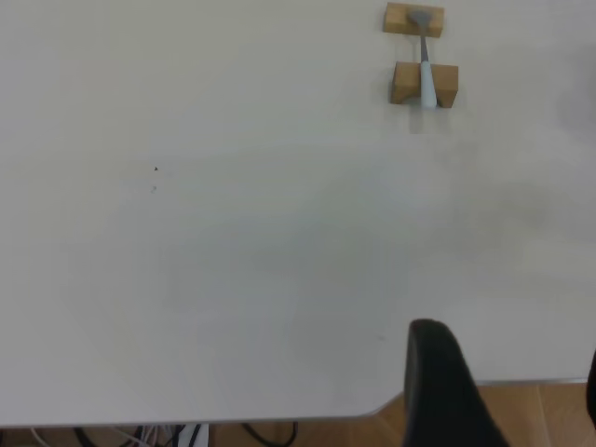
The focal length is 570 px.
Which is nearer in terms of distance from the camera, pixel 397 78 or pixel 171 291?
pixel 171 291

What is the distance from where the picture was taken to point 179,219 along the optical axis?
0.523 meters

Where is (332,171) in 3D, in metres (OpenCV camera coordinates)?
(0.027, -0.056, 0.543)

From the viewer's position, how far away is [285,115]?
0.572 metres

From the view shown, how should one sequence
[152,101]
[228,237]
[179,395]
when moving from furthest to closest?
[152,101] > [228,237] > [179,395]

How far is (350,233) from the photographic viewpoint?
0.515 m

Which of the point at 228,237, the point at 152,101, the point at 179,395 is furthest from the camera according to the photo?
the point at 152,101

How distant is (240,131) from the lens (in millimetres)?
564

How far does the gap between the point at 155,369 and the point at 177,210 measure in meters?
0.145

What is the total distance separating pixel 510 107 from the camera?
57.2 centimetres

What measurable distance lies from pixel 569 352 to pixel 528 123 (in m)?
0.226

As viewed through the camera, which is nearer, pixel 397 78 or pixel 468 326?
pixel 468 326

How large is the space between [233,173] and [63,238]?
16.3 centimetres

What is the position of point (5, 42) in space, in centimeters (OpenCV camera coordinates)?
(-32.1, -20.2, 61.8)

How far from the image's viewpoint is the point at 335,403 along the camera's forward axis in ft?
1.481

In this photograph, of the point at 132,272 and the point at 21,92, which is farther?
the point at 21,92

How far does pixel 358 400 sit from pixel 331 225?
0.509 feet

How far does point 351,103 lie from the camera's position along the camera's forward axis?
1.895ft

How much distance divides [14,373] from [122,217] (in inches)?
6.15

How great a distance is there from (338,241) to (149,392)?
202 millimetres

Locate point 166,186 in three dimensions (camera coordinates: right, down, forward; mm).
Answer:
(-130, -41, 538)

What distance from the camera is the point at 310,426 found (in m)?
1.098

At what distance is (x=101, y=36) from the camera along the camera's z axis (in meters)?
0.619
